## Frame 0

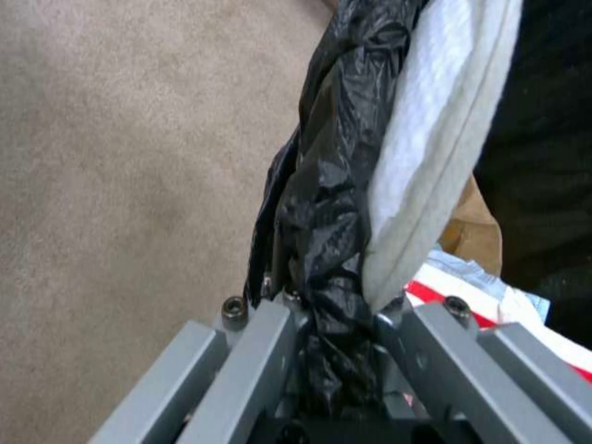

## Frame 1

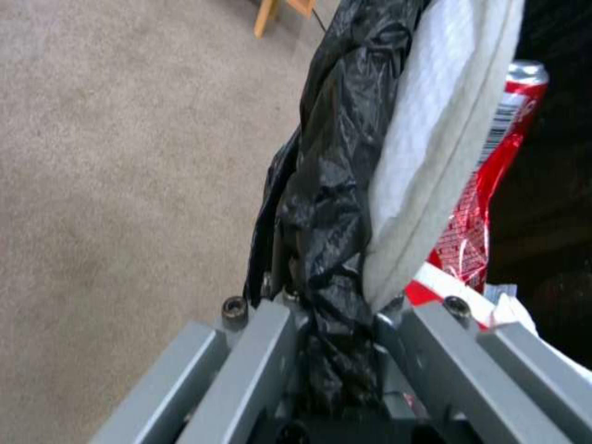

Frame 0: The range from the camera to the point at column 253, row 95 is 83.7 cm.
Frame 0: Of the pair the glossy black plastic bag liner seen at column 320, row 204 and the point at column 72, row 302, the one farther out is the point at column 72, row 302.
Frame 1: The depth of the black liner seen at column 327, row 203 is 9.4 cm.
